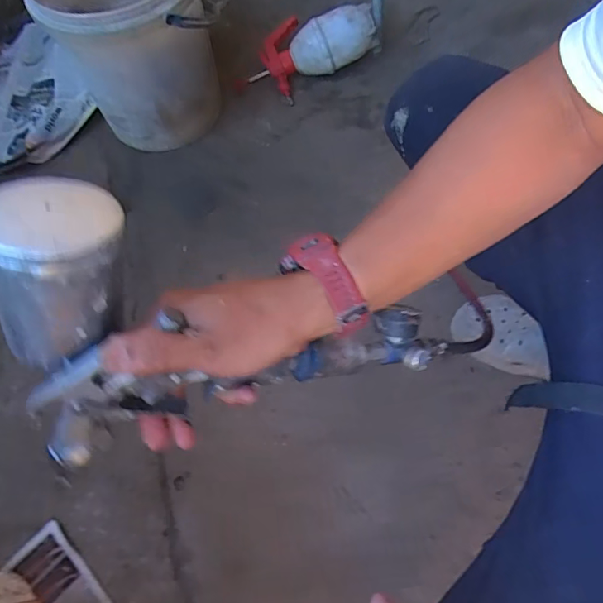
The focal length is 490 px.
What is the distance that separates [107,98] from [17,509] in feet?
2.275

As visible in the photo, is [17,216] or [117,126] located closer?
[17,216]

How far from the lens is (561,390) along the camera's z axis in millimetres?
413

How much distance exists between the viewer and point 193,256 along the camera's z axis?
2.906ft

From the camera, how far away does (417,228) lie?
323 mm

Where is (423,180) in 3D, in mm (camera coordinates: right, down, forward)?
(84, -83, 332)

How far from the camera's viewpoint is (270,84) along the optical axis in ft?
3.418

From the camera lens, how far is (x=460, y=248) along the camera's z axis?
1.133 ft

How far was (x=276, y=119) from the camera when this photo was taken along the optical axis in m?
1.019

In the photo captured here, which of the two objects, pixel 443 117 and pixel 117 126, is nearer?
pixel 443 117

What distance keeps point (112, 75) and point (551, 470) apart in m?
0.835

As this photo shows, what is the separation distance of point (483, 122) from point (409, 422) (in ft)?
1.740

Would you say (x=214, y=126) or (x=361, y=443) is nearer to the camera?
(x=361, y=443)

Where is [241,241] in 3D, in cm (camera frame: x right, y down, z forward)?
(-11.0, -11.3, 89.6)

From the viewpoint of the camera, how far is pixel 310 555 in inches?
26.90

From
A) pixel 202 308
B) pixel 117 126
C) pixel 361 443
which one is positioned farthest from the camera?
pixel 117 126

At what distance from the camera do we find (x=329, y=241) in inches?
13.35

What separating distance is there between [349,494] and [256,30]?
100.9cm

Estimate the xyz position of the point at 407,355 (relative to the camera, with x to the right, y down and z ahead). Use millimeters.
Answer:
(94, 47, 432)

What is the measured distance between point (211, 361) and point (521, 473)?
1.909 ft

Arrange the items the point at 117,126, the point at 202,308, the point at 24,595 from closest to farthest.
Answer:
the point at 202,308 → the point at 24,595 → the point at 117,126

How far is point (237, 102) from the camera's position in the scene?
1.020 m

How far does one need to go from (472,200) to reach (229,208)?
0.664 metres
